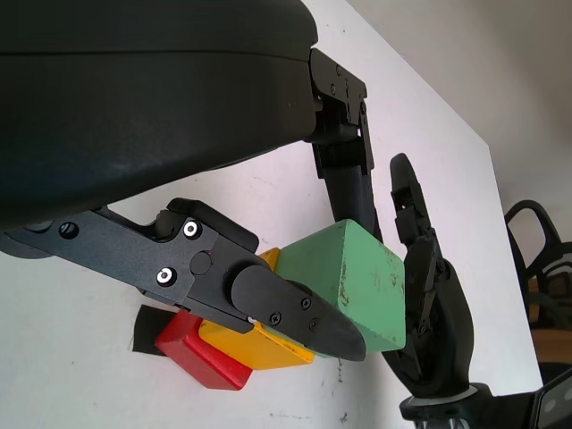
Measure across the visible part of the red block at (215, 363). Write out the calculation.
Physical span: about 5.9 cm
Opposite edges: (168, 324), (243, 386)
Apparent span = sqrt((243 - 168)^2 + (386 - 324)^2) = 97 px
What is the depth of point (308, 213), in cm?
32.6
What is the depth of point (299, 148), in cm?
33.5
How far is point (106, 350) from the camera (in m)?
0.20
